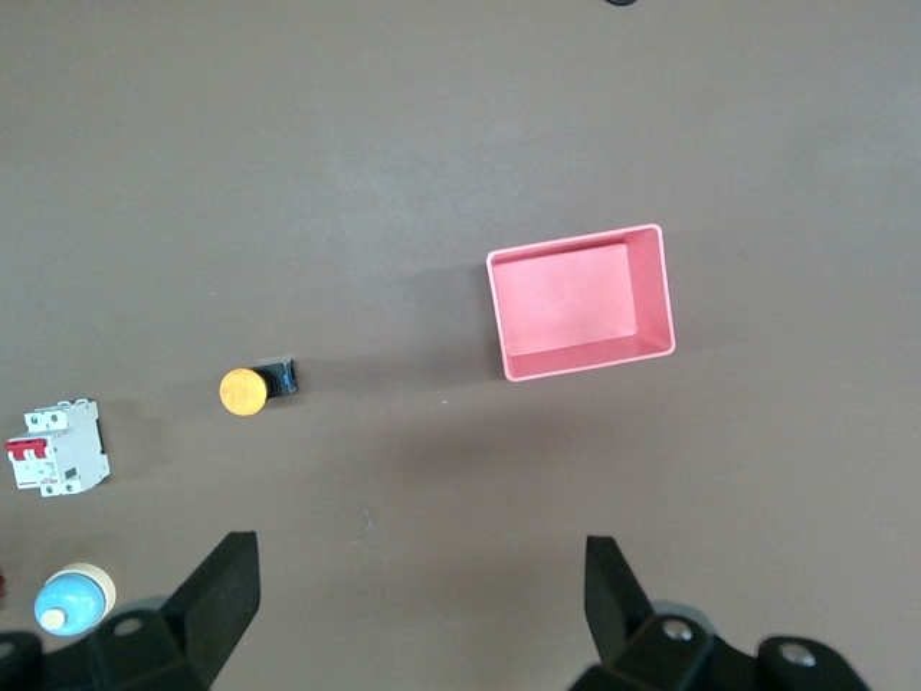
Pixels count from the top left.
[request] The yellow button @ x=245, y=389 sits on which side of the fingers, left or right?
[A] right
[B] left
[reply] [B] left
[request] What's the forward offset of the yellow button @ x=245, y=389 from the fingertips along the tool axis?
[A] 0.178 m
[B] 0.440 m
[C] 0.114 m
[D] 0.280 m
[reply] [D] 0.280 m
